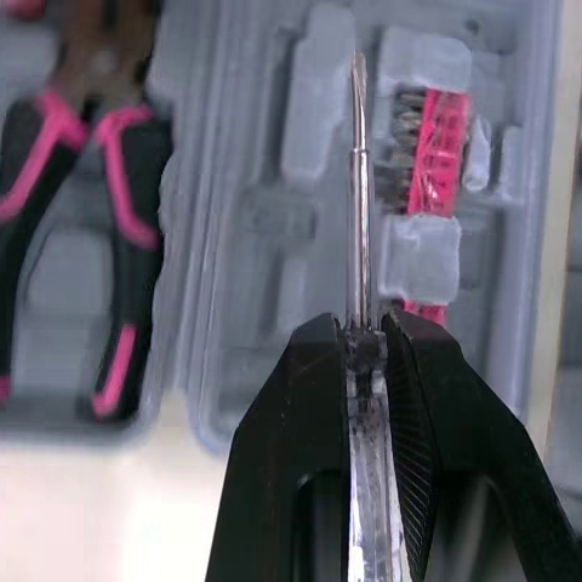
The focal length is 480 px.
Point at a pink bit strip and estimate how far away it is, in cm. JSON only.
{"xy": [64, 127], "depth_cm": 14.7}
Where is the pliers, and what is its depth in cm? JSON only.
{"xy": [96, 84], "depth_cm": 15.1}
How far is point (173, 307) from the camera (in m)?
0.159
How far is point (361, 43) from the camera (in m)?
0.178
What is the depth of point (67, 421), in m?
0.149
